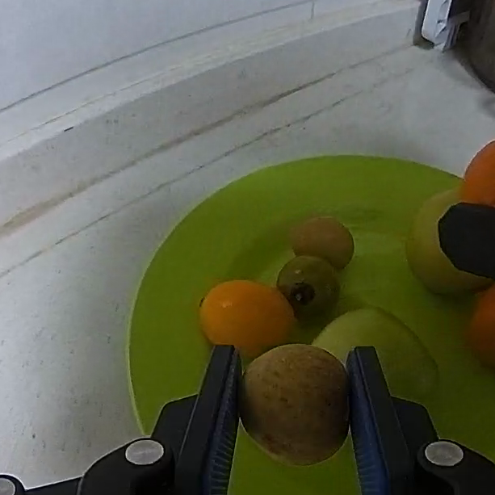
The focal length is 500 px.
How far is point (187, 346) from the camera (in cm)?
19.7
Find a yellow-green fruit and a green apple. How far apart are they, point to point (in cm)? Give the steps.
Yellow-green fruit: at (426, 259), depth ≈ 21.8 cm
Green apple: at (409, 365), depth ≈ 16.3 cm
Difference in the image plane ≈ 3.9 cm
Depth difference = 21.8 - 16.3 = 5.5 cm
Distance = √(difference in the image plane² + depth difference²) = √(3.9² + 5.5²) = 6.7 cm
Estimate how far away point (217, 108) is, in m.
0.319
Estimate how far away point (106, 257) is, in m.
0.245
